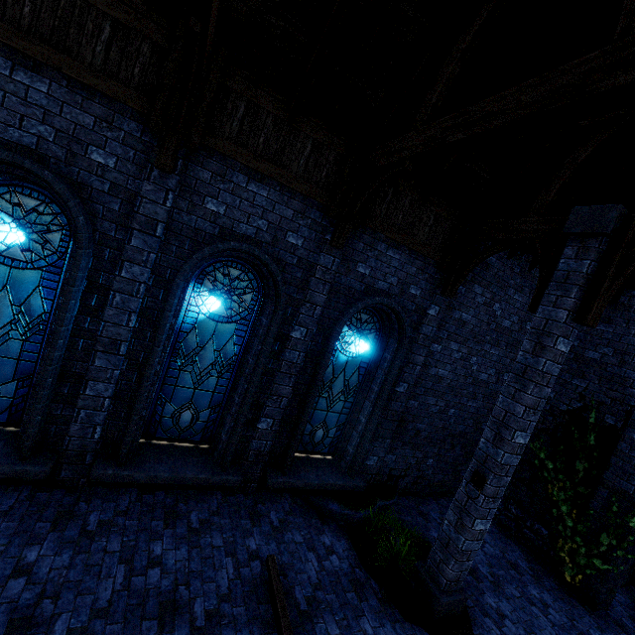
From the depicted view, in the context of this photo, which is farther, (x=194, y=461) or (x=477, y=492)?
(x=194, y=461)

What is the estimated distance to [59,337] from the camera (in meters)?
4.46

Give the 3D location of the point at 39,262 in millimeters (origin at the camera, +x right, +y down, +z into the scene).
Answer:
(-4119, -815, 4699)

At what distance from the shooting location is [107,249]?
4664 mm

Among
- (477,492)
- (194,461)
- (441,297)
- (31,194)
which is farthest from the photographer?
(441,297)

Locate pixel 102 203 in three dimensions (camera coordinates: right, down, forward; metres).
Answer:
(-3.05, -1.61, 4.51)

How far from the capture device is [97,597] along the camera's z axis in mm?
3904

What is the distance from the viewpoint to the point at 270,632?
421 centimetres

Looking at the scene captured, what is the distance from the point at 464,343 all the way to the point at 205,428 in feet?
21.0

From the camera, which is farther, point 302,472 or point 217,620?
point 302,472

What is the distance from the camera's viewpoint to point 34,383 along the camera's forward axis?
4.66 meters

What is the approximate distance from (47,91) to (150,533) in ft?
20.8

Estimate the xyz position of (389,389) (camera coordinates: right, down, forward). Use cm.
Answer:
(160, 160, 707)

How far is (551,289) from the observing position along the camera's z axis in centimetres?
504

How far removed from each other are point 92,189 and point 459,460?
10452mm

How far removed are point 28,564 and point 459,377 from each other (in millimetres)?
8644

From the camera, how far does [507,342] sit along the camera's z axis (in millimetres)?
8688

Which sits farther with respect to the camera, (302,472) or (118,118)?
(302,472)

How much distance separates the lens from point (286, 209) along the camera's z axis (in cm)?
553

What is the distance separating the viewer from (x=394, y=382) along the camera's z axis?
7445 mm

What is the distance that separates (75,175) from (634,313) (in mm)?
11739

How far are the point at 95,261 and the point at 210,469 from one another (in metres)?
4.06

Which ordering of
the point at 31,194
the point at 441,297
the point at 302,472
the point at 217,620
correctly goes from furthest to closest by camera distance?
the point at 441,297 → the point at 302,472 → the point at 31,194 → the point at 217,620
